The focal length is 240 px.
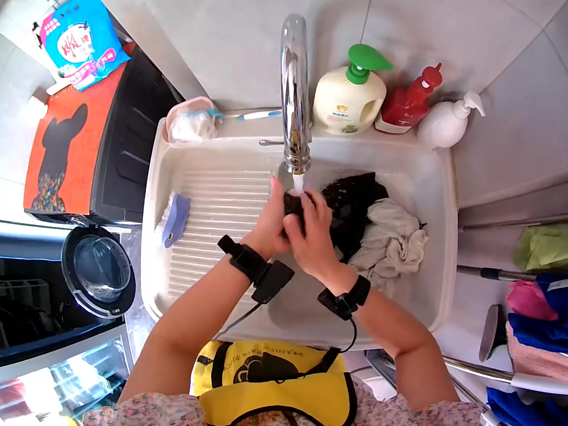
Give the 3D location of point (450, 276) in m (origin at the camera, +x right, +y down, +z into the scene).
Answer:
(0.404, 0.160, 0.471)

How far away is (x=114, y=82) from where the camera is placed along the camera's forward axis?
52.5cm

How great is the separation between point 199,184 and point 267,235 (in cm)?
33.9

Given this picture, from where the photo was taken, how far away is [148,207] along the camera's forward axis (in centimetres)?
55.2

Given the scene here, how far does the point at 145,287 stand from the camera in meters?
0.535

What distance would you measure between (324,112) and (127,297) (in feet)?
3.767

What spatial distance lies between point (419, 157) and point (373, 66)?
0.365 meters

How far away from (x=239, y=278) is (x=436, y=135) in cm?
47.2

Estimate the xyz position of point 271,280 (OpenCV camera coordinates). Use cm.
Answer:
(-1.9, 10.0, 34.8)

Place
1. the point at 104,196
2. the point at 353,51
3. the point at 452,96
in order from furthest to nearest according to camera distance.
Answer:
the point at 104,196
the point at 452,96
the point at 353,51

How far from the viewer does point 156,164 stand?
563 millimetres

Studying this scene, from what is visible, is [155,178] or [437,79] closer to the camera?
[437,79]

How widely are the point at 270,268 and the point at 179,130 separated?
0.387 m

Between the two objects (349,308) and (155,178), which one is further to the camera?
(155,178)

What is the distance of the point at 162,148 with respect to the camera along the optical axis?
566mm

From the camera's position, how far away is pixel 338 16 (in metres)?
0.251

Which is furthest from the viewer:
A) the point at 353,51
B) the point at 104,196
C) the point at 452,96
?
the point at 104,196

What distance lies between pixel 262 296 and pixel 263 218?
0.120 meters

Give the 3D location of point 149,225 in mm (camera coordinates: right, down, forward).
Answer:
(-340, 35, 543)

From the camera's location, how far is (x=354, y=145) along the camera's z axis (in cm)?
59.7

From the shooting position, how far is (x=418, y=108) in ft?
1.208

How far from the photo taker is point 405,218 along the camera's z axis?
0.615 meters
